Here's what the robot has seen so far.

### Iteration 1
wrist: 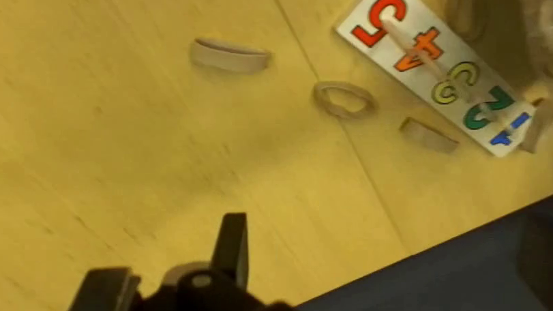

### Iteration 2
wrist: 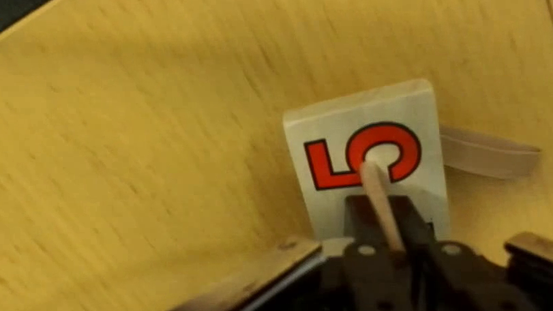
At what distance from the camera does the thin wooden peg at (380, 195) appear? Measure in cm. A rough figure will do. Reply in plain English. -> The thin wooden peg at (380, 195) lies at roughly 17 cm from the camera.
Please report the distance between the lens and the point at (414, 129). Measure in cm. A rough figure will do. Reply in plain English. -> Seen from the camera, the point at (414, 129) lies at a depth of 18 cm.
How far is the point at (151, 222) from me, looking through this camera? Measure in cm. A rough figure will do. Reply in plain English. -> The camera sees the point at (151, 222) at a depth of 25 cm.
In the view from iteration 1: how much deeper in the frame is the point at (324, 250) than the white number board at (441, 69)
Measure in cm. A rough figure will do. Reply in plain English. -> The depth gap between the white number board at (441, 69) and the farther point at (324, 250) is 11 cm.
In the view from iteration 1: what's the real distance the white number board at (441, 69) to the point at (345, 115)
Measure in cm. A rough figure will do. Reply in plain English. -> The distance separating the white number board at (441, 69) and the point at (345, 115) is roughly 8 cm.
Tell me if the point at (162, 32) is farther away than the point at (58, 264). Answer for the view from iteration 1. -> no
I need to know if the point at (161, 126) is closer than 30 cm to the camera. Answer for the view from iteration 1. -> no
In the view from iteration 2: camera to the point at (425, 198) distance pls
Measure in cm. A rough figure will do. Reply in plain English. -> Along the camera's viewing axis, the point at (425, 198) is 19 cm out.
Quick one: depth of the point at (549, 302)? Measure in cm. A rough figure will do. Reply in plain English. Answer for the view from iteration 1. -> The z-distance from the camera to the point at (549, 302) is 14 cm.
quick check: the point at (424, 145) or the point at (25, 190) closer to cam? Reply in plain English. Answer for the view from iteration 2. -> Between the point at (424, 145) and the point at (25, 190), the one more in the foreground is the point at (424, 145).
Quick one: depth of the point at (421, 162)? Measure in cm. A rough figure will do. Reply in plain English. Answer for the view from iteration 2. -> Measured from the camera, the point at (421, 162) is 18 cm away.
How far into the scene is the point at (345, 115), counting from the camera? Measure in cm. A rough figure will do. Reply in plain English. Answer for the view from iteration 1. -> The estimated depth of the point at (345, 115) from the camera is 42 cm.
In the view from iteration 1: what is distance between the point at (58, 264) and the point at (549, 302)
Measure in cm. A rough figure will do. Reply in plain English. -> The segment joining the point at (58, 264) and the point at (549, 302) has a length of 44 cm.
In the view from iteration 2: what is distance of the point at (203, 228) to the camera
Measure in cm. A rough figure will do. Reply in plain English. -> Along the camera's viewing axis, the point at (203, 228) is 25 cm out.
